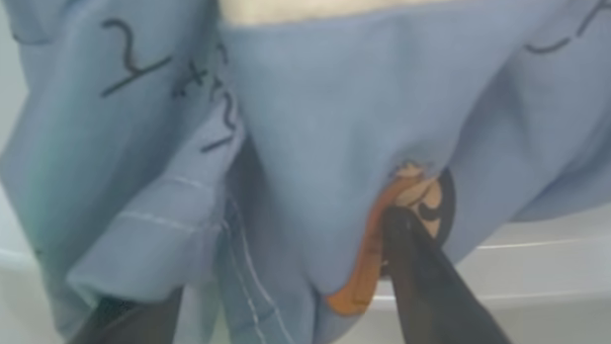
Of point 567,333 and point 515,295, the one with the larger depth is point 567,333.
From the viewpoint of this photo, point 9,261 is 13.7 cm away.
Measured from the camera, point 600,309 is 17.7 cm away.
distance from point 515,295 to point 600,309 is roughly 3.8 cm
